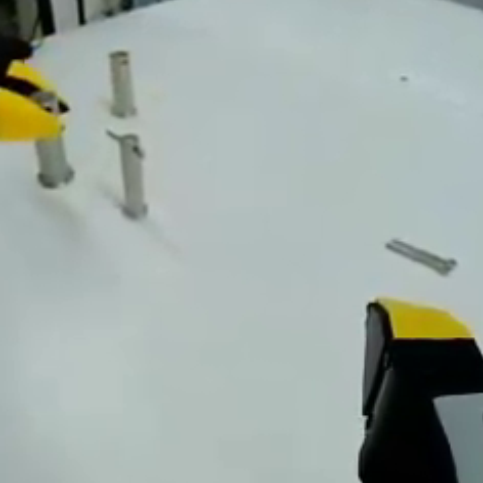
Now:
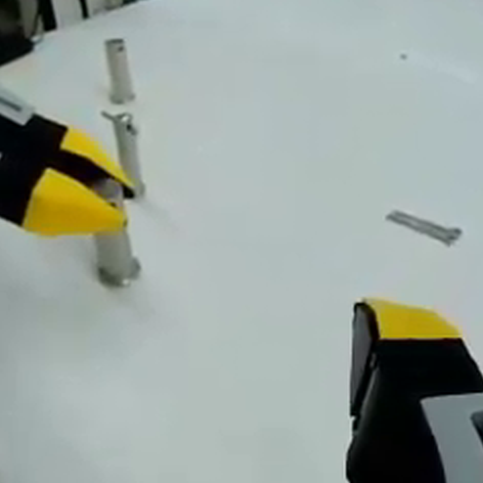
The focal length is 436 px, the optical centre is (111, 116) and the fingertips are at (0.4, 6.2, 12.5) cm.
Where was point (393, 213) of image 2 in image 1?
[391, 242]
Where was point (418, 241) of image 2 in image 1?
[414, 270]
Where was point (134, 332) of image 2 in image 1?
[128, 342]
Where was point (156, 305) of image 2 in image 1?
[152, 319]
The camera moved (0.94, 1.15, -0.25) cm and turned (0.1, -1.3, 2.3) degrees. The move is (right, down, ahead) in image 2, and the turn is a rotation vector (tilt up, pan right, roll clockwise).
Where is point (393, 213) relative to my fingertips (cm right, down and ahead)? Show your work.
Match in image 1: (391, 242)
Lens distortion: too large to triangulate
Depth: about 24.4 cm
Right of the camera: about 19.0 cm
Down from the camera: about 6.6 cm
From the fingertips = (right, down, depth) - fingertips = (19.0, 6.6, 24.4) - (0.4, 6.2, 12.5) = (18.6, 0.4, 11.9) cm
Between the fingers? no
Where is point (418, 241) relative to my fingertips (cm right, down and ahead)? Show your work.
Match in image 1: (414, 270)
Lens distortion: too large to triangulate
Depth: about 21.8 cm
Right of the camera: about 19.4 cm
Down from the camera: about 8.0 cm
From the fingertips = (right, down, depth) - fingertips = (19.4, 8.0, 21.8) - (0.4, 6.2, 12.5) = (19.0, 1.8, 9.3) cm
Between the fingers? no
